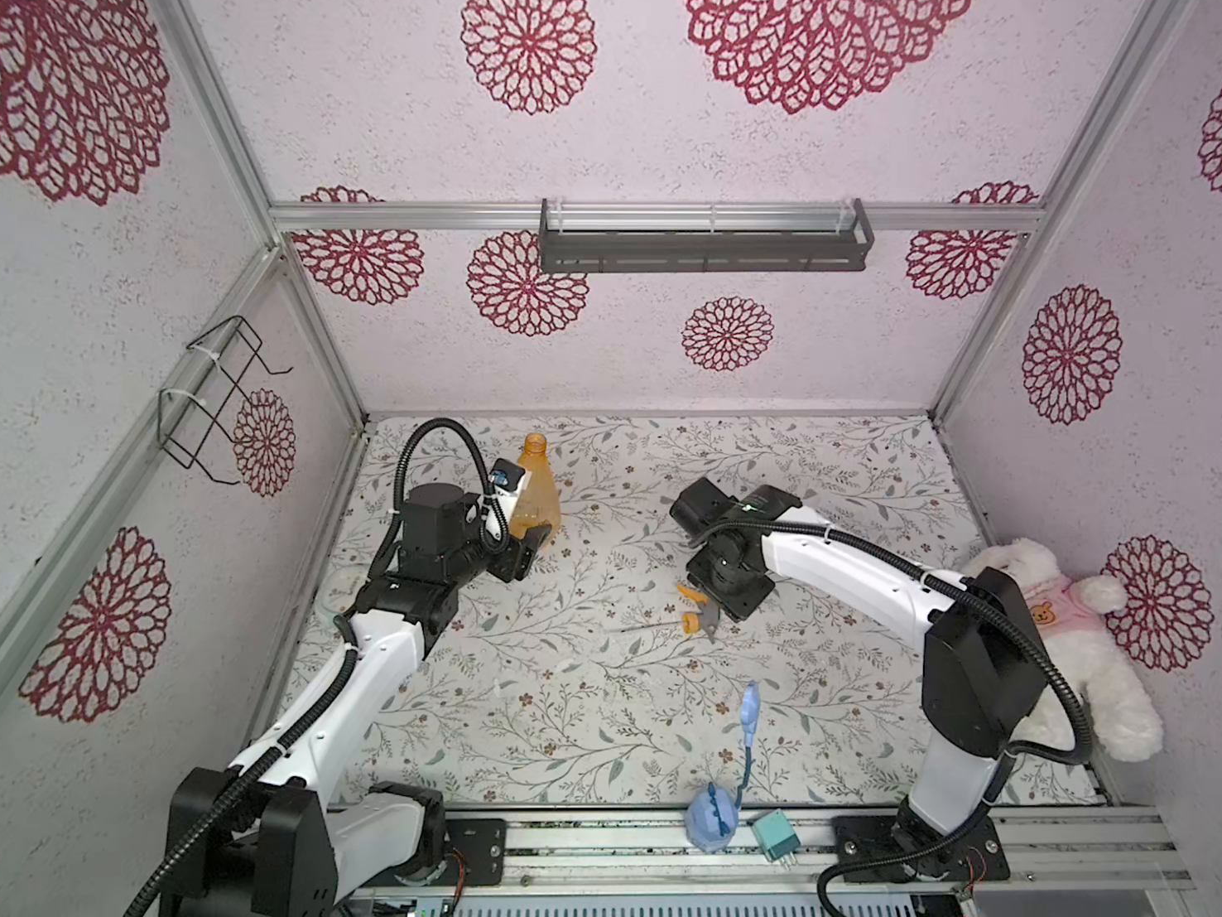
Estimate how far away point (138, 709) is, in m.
0.721
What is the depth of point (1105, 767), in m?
0.866
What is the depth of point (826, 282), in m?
1.063
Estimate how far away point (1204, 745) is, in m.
0.726
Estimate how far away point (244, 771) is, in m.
0.425
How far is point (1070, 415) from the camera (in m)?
0.941
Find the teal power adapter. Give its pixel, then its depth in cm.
(780, 842), 74.3 cm
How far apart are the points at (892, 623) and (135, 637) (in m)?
0.820
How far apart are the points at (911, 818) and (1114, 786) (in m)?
0.417
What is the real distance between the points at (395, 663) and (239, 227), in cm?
74.1
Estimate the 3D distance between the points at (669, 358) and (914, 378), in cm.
49.8
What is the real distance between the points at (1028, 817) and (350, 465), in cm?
122.1
